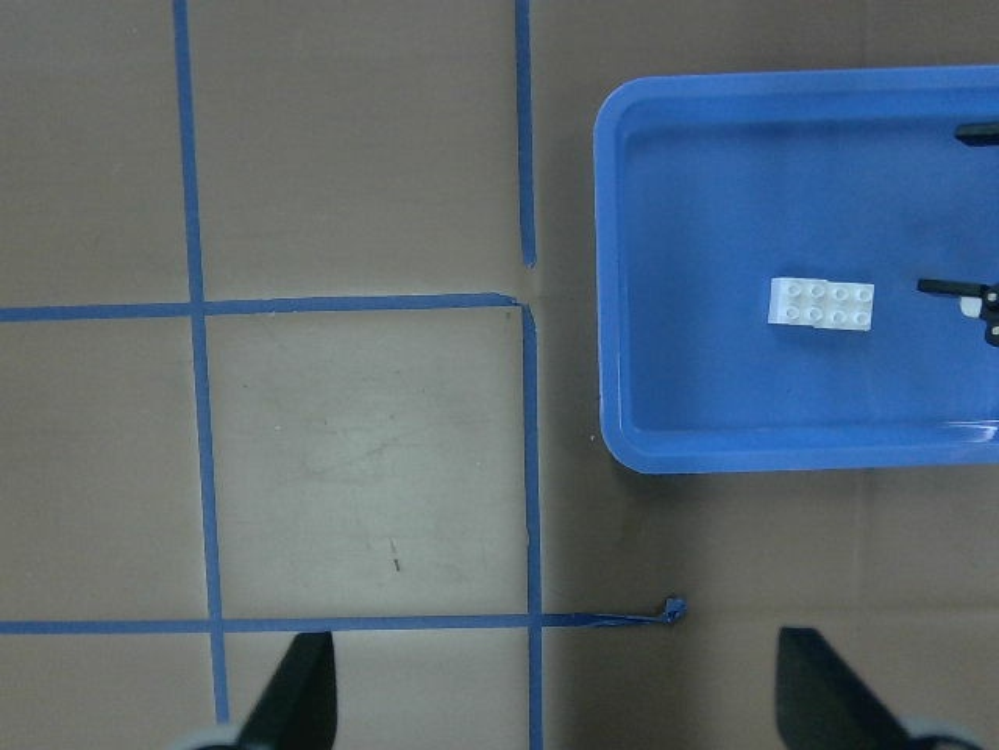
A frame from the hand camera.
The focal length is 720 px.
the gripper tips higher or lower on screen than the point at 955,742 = higher
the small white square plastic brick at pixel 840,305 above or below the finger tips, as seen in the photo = above
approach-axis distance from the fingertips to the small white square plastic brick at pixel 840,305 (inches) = 13.7
